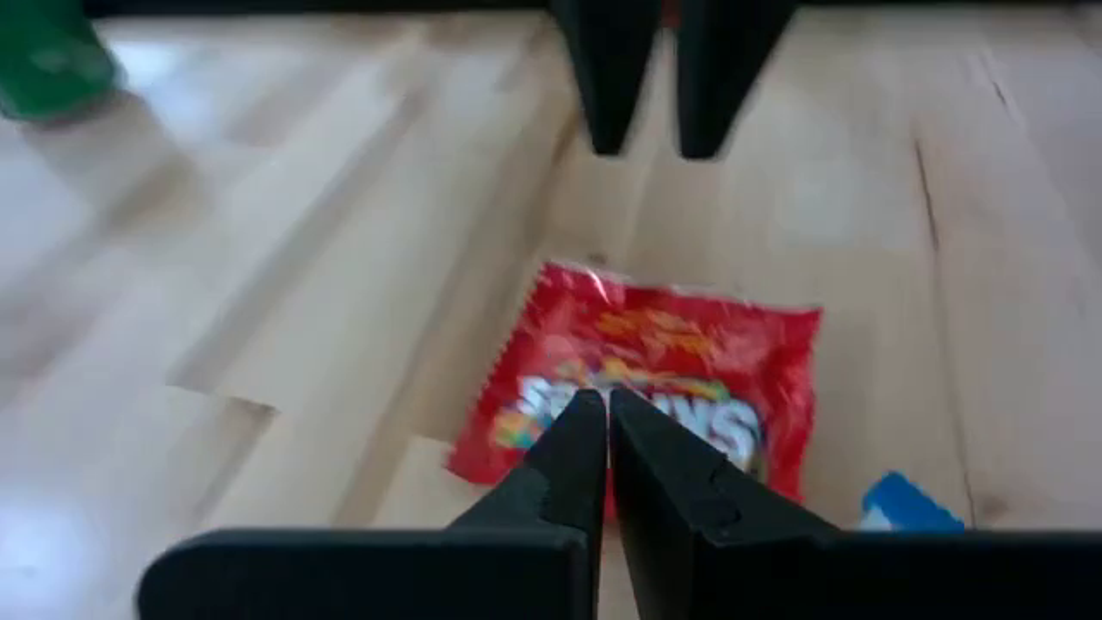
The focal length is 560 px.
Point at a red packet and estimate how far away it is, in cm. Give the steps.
Location: (710, 352)
Edge pixels: (493, 371), (812, 394)
Apparent size = √((812 - 493)² + (394 - 371)²) = 320 px
Actual size ≈ 8.1 cm
Distance from the camera = focal length × actual size / apparent size = 560 × 8.1 / 320 = 14.2 cm
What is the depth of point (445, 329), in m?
0.172
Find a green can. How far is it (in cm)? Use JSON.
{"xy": [59, 71], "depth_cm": 28.7}
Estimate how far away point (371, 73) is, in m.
0.300
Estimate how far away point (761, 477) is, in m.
0.123
